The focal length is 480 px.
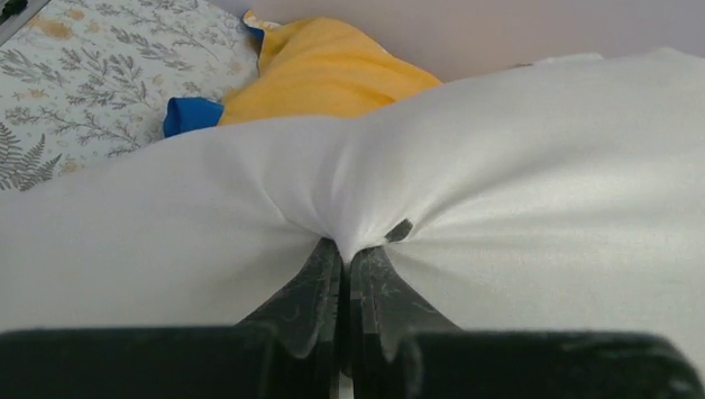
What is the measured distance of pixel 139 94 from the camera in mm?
563

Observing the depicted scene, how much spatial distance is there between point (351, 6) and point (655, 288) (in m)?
0.615

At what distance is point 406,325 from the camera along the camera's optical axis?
8.0 centimetres

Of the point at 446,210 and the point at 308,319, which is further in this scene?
the point at 446,210

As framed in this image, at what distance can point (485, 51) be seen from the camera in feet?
2.388

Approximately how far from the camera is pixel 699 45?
0.679 meters

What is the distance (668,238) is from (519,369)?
19.2 centimetres

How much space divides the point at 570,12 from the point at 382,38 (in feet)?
0.892

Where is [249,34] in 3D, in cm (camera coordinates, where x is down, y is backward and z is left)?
(-24.7, -71.5, 15.3)

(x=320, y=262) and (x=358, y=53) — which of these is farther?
(x=358, y=53)

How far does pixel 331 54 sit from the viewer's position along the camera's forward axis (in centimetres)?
61.5

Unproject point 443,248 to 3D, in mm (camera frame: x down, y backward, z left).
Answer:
(16, -154, -29)

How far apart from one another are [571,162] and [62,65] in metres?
0.554

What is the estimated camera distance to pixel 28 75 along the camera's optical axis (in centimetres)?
50.7

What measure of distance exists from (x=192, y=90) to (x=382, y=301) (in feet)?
1.887

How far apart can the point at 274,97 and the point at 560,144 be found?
40.4 centimetres

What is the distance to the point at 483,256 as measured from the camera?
0.160m

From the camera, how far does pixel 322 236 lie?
0.456ft

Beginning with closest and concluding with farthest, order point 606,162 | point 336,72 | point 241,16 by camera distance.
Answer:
point 606,162, point 336,72, point 241,16

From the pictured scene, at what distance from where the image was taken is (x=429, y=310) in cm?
8.8

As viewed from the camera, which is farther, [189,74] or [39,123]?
[189,74]

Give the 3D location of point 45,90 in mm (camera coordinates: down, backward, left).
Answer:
(-115, -509, 325)

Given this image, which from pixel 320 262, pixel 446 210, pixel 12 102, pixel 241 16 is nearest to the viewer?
pixel 320 262
